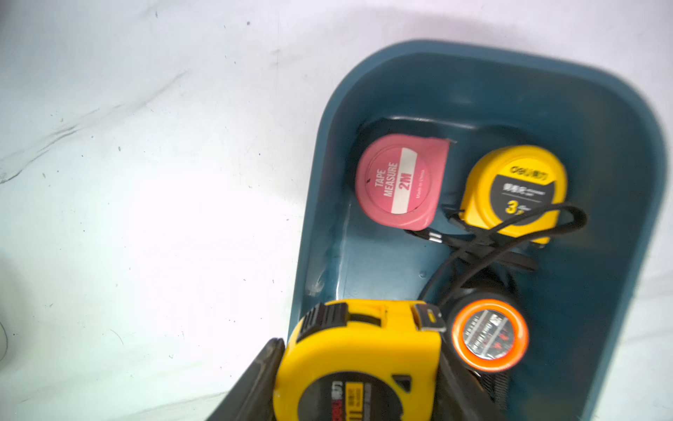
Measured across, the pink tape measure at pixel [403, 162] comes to 0.05 metres.
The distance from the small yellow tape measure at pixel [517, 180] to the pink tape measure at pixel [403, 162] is 0.07 metres.
